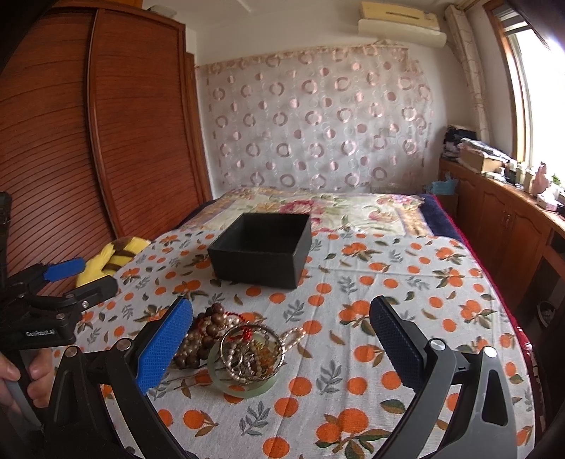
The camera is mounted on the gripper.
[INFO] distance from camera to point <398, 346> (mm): 71
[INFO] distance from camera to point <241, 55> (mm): 1634
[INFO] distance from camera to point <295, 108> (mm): 1822
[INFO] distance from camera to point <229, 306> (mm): 271
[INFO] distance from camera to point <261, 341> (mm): 200
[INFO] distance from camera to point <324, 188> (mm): 2153
